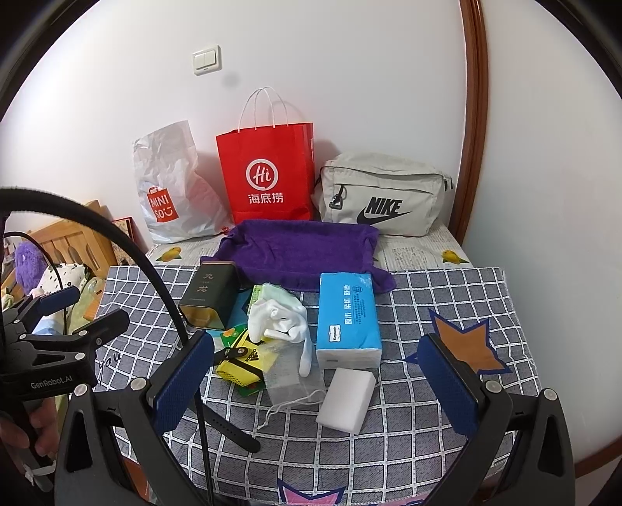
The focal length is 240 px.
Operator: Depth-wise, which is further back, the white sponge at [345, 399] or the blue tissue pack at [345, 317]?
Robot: The blue tissue pack.
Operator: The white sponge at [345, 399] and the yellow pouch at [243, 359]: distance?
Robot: 6.2 inches.
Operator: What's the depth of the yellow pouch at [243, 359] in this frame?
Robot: 12.5 inches.
